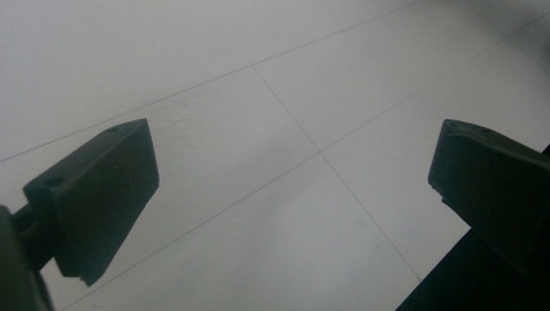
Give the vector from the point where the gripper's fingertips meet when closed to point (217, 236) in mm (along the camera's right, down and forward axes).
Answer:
(-40, 53, 61)

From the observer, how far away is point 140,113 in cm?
19.5

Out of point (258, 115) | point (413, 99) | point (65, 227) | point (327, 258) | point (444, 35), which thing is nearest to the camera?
point (65, 227)

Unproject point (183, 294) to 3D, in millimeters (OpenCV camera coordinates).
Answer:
(-50, 76, 152)

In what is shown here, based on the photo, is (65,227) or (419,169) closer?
(65,227)

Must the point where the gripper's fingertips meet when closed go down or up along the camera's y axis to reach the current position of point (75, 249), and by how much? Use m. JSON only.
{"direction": "down", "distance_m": 0.024}

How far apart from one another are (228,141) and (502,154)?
0.159 metres

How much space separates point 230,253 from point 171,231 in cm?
3.7

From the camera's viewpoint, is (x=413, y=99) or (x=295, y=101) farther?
(x=413, y=99)

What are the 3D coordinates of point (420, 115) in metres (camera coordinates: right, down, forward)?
(0.129, -0.035, 0.248)

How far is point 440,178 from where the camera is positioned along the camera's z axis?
3.36 inches

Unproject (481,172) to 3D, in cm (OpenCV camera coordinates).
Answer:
(5.2, 0.4, 7.0)

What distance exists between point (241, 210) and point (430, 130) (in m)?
0.177

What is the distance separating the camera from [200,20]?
0.245m

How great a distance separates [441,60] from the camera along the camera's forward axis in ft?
0.944

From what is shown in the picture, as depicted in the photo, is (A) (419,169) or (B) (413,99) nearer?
(A) (419,169)

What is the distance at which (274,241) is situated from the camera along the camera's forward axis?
0.572 feet

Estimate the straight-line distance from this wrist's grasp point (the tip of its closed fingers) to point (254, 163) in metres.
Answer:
0.090

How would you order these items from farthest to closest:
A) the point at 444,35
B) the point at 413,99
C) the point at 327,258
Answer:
the point at 444,35 > the point at 413,99 > the point at 327,258

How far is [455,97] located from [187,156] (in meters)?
0.251

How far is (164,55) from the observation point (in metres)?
0.221

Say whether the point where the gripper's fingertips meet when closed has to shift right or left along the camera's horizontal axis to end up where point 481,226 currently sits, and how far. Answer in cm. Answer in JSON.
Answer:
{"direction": "right", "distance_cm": 4.9}

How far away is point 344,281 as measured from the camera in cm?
17.2

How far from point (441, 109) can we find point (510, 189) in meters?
0.222

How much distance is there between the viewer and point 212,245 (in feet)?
0.545

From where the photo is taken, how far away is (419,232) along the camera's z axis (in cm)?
19.7

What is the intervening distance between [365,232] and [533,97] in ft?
0.851
